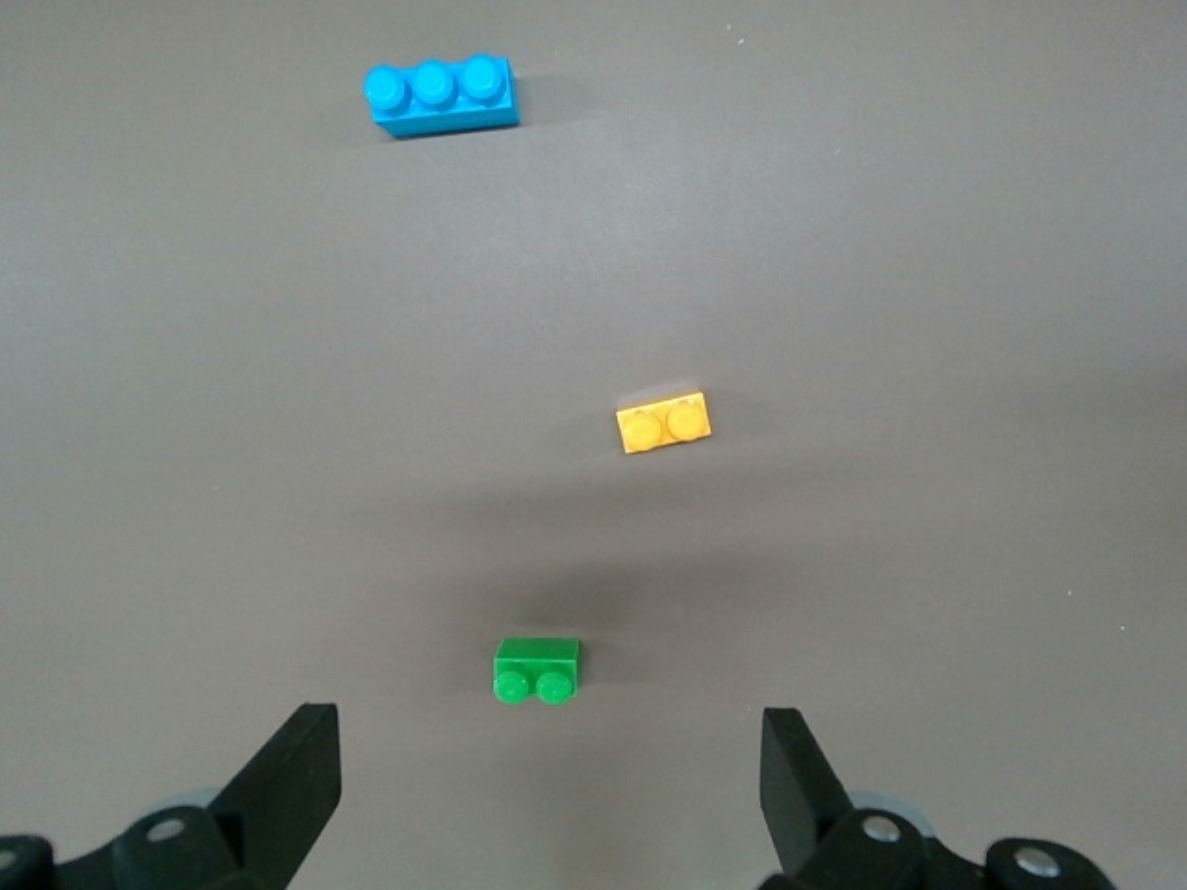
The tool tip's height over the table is 39cm.
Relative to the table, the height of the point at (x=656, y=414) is 4cm.
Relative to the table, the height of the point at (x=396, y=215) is 0cm.
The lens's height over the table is 54cm.
